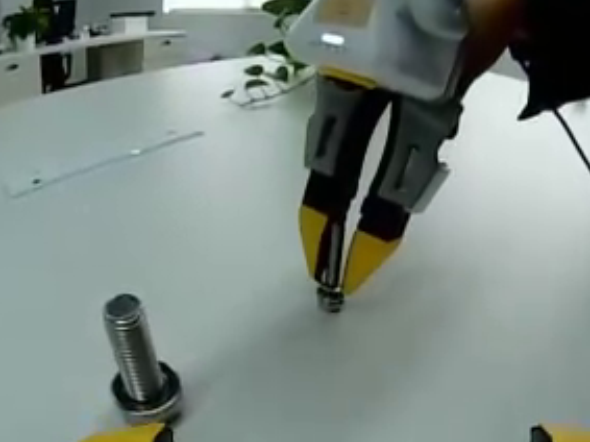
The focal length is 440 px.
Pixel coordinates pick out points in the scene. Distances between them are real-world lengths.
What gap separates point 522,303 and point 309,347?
17.0cm

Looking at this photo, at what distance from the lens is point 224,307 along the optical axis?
0.285 meters

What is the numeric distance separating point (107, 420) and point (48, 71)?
11.313 feet

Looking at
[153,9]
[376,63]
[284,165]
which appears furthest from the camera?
[153,9]

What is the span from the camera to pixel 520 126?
845 mm

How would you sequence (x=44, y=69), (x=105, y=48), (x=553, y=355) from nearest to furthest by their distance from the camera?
(x=553, y=355), (x=44, y=69), (x=105, y=48)

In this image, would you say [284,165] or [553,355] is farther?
[284,165]

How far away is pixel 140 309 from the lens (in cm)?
17.7

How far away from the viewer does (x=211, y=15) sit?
11.781 ft

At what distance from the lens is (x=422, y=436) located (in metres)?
0.196

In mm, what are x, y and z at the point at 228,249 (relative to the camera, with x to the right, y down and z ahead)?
(-54, 22, 352)

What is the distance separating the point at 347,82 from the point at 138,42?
3.597 meters

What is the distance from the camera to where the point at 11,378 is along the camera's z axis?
21.1 centimetres

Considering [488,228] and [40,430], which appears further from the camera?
[488,228]

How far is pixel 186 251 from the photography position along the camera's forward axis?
1.131 ft

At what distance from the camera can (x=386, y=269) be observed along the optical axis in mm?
334

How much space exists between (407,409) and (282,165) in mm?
364

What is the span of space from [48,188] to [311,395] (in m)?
0.390

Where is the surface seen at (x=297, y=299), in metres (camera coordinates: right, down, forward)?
(0.001, 0.053, 0.297)

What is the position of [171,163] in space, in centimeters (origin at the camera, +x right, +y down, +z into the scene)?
(-15.0, -7.0, 52.2)

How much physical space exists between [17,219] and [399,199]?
1.203 ft

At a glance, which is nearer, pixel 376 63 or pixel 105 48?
pixel 376 63

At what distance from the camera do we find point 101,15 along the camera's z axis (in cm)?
469.5
